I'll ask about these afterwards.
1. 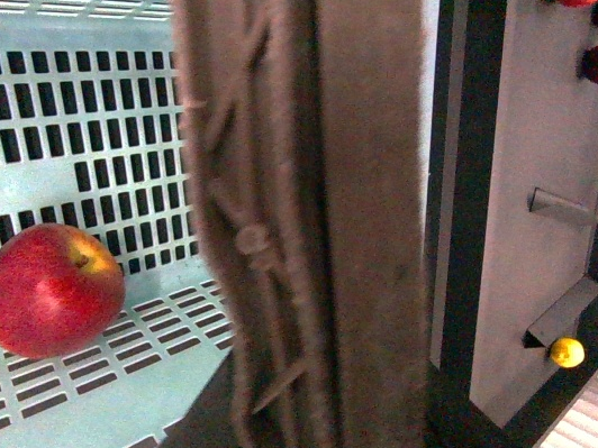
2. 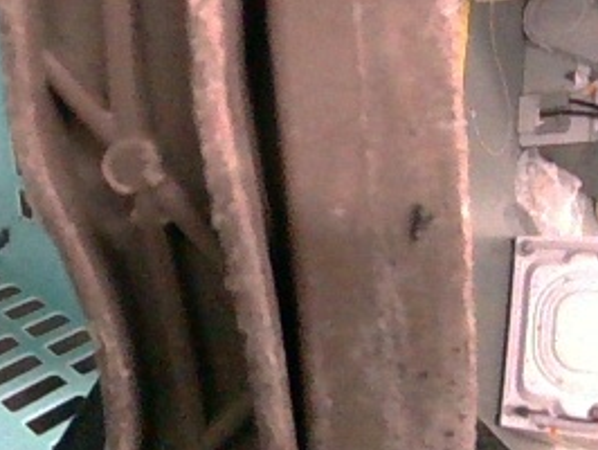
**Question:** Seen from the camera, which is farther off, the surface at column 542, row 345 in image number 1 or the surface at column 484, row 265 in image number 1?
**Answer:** The surface at column 542, row 345 in image number 1.

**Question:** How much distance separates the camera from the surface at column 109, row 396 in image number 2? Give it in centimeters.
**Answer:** 7.2 centimeters.

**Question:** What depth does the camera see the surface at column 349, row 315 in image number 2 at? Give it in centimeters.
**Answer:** 6.9 centimeters.

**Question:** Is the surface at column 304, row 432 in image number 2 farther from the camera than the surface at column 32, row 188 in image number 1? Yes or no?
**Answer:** No.

